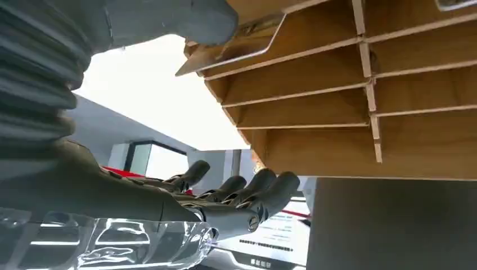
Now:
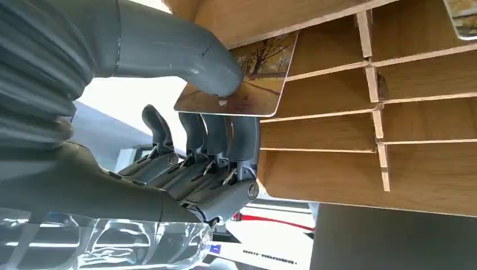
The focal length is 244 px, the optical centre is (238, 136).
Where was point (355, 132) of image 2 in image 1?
[350, 107]
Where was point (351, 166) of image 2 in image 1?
[347, 141]
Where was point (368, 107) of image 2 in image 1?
[362, 82]
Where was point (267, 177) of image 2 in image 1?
[267, 156]
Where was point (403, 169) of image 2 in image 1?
[394, 142]
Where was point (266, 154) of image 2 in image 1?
[266, 133]
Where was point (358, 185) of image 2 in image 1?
[353, 158]
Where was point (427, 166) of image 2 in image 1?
[416, 137]
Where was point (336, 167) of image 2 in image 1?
[332, 143]
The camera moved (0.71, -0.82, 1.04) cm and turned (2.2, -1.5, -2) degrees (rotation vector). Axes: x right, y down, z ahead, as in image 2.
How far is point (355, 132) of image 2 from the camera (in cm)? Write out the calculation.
In image 1: (350, 107)
Lens distortion: small
Corrected for the turn = (350, 107) rotated by (-2.2, 1.5, 2) degrees = (358, 120)
Shift in y = 120 − 132 = -12 px
Pixels from centre = 120 − 136 = -16 px
Depth = (focal length × move down − pixels from centre × move ahead) / shift = (244 × (-0.82) − (-16) × 1.04) / (-12) = (-200.08 − (-16.64)) / (-12) = -183.44 / (-12) = 15.3 cm
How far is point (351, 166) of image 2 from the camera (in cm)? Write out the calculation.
In image 1: (347, 141)
Lens distortion: small
Corrected for the turn = (347, 141) rotated by (-2.2, 1.5, 2) degrees = (355, 154)
Shift in y = 154 − 166 = -12 px
Pixels from centre = 154 − 136 = 18 px
Depth = (focal length × move down − pixels from centre × move ahead) / shift = (244 × (-0.82) − 18 × 1.04) / (-12) = (-200.08 − 18.72) / (-12) = -218.8 / (-12) = 18.2 cm
